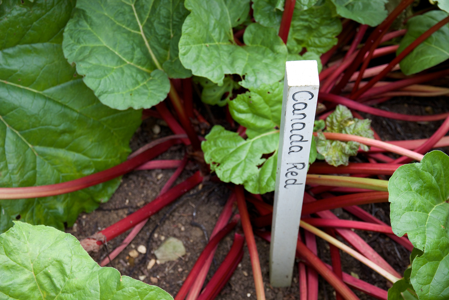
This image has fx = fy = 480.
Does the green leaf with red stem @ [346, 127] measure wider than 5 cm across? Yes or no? Yes
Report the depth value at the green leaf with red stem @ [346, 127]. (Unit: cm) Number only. 84.7
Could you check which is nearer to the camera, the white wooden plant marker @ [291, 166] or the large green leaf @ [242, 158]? white wooden plant marker
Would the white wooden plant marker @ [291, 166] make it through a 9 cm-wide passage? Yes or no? Yes
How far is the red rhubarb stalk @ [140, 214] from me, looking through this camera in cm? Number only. 91.1
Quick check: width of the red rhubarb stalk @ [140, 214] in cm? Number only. 2.1
